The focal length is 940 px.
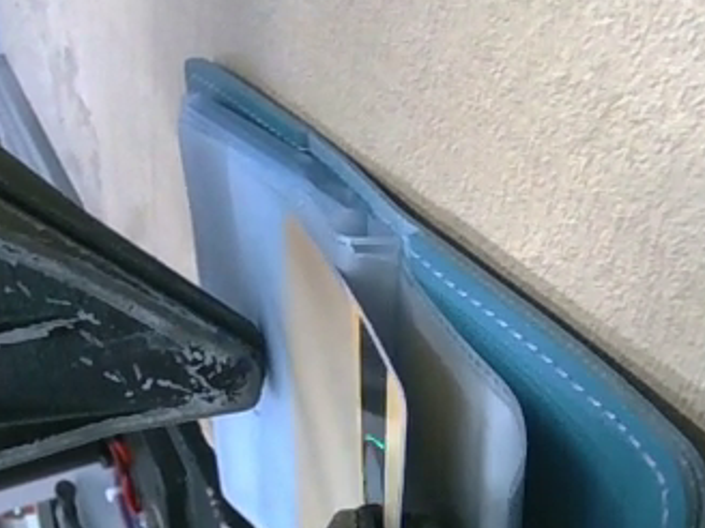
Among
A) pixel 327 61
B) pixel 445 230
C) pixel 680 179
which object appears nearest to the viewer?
pixel 680 179

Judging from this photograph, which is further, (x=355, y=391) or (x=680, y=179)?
(x=355, y=391)

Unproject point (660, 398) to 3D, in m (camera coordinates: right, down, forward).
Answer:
(0.033, 0.014, 0.096)

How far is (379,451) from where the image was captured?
14.0cm

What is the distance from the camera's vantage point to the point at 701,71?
8.3 cm

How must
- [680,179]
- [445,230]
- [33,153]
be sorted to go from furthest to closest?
1. [33,153]
2. [445,230]
3. [680,179]

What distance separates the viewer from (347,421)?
150 mm

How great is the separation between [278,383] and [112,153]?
0.611ft

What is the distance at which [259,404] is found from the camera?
19.4cm

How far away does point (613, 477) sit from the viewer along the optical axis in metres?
0.10

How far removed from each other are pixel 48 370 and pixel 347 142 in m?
0.07

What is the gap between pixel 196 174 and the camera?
198mm

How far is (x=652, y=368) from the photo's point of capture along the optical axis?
9.6 centimetres

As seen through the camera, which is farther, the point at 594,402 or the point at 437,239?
the point at 437,239

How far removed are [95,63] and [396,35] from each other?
222 millimetres

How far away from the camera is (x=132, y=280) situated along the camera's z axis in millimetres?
172

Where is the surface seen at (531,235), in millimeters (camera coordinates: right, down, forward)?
(22, -3, 112)

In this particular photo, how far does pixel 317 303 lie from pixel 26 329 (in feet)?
0.18

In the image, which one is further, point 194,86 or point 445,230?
point 194,86

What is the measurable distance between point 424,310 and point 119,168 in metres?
0.23

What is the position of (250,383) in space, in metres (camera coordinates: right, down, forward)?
(-0.019, 0.023, 0.178)

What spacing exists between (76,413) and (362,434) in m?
0.06

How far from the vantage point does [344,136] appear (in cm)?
15.6
